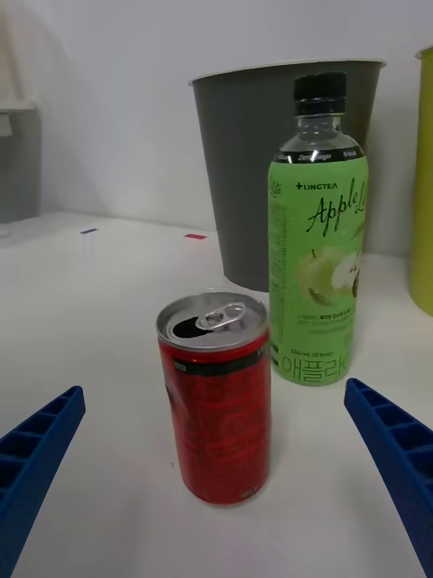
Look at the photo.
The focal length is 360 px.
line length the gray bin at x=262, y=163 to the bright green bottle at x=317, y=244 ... 16 cm
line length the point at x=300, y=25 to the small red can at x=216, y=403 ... 50 cm
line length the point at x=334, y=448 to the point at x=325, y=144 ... 18 cm
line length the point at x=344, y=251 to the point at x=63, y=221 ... 78 cm
